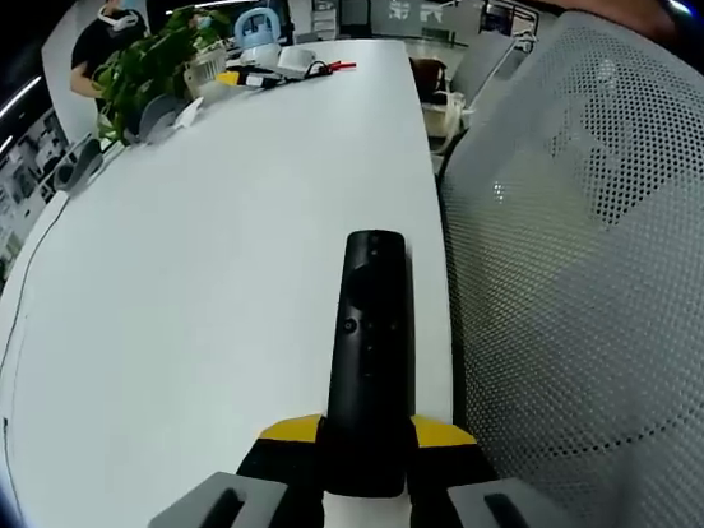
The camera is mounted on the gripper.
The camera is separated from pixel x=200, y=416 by 12 centimeters.
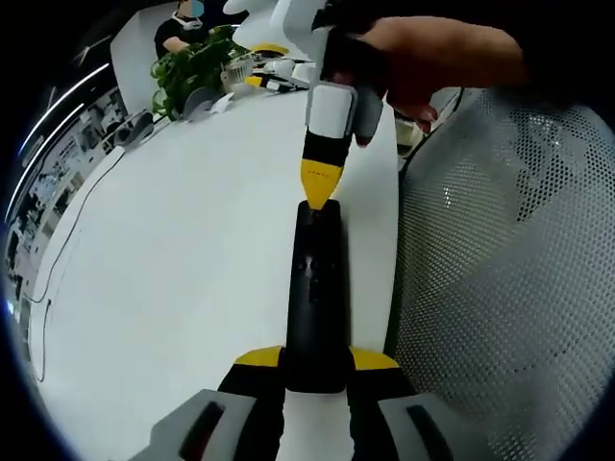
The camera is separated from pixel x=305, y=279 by 12 centimeters.
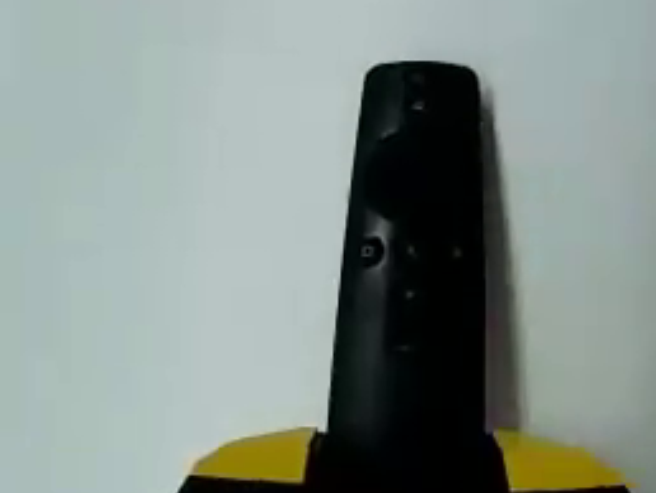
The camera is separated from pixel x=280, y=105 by 19 centimeters.
